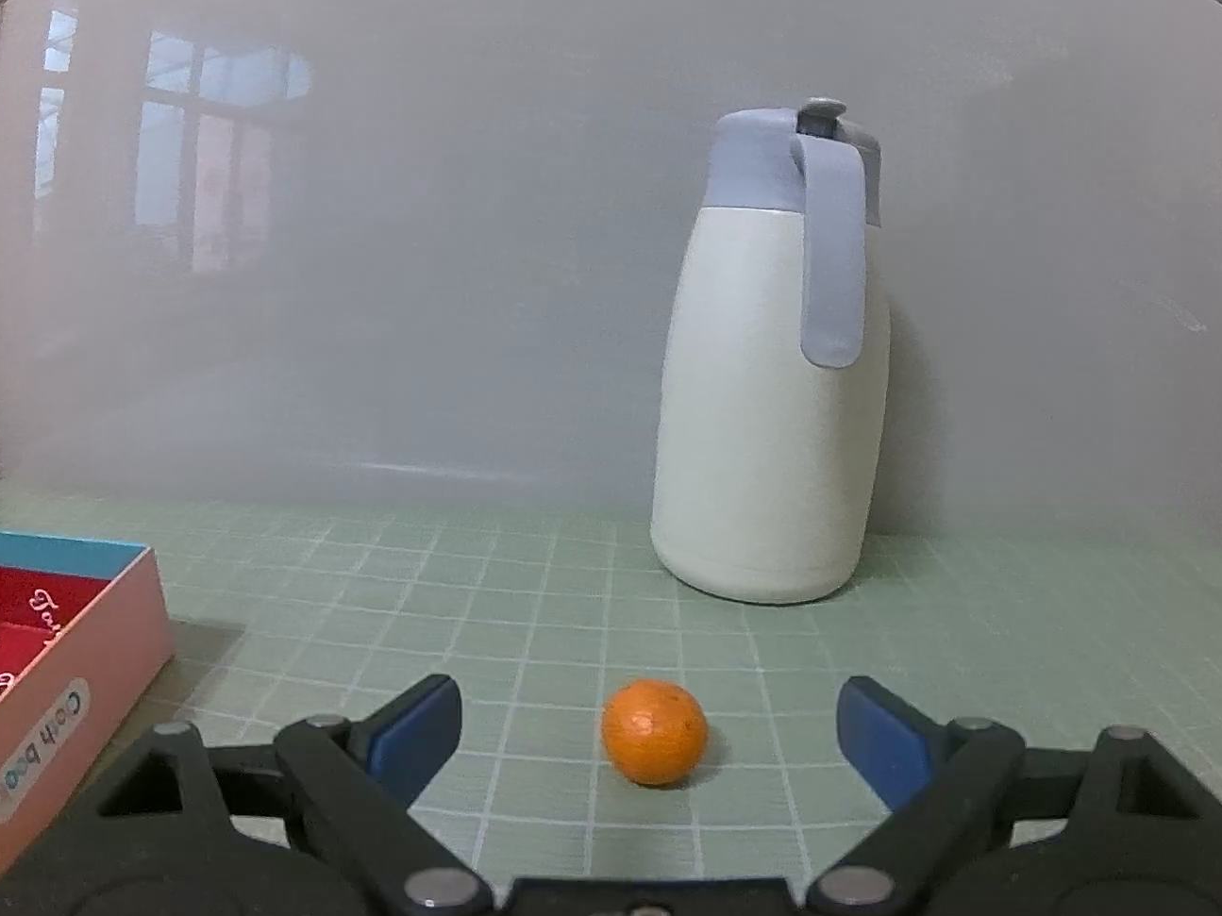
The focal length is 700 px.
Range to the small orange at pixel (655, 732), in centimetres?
23.1 centimetres.
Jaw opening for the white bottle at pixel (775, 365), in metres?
Around 0.116 metres across.
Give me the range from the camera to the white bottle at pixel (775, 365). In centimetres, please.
About 32.8 centimetres.
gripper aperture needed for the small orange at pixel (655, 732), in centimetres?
Probably around 3.6 centimetres.
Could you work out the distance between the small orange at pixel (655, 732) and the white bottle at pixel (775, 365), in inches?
About 7.3 inches, straight-line.
